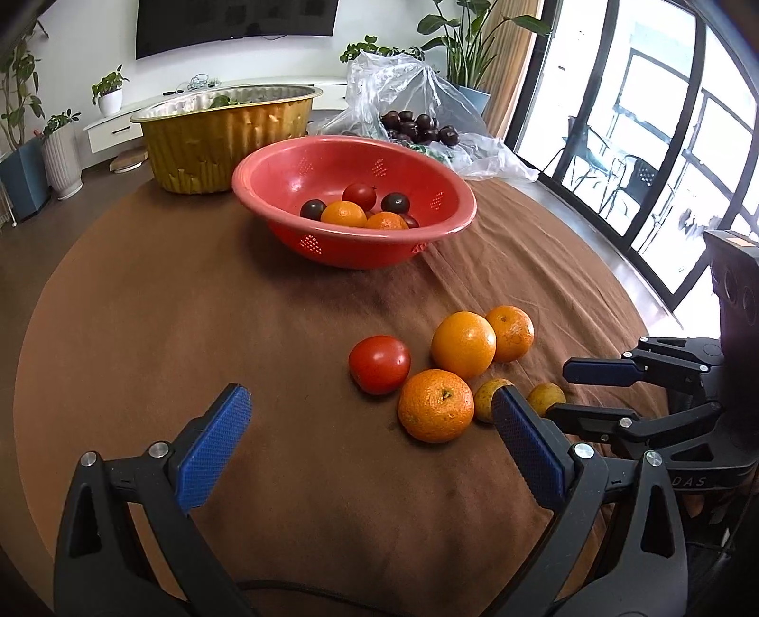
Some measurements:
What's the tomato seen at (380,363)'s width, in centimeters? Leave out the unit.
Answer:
3.3
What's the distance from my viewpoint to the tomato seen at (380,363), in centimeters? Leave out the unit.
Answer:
14.3
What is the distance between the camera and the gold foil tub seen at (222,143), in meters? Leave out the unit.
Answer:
0.224
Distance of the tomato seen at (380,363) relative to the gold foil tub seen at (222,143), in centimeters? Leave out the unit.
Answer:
24.9
